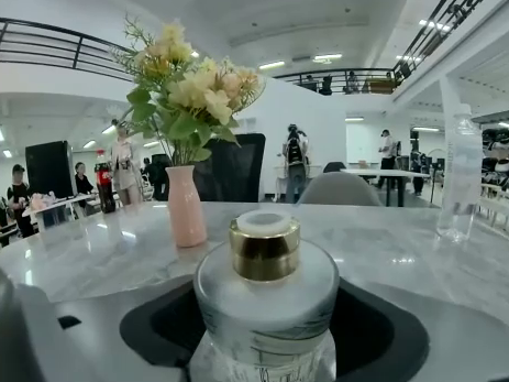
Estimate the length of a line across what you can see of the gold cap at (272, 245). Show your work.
True span ≈ 2.9 cm
Edge pixels: (230, 245), (298, 245)
Span in pixels = 298 − 230 = 68 px
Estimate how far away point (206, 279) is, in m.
0.069
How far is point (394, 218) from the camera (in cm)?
30.4
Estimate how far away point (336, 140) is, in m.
2.952
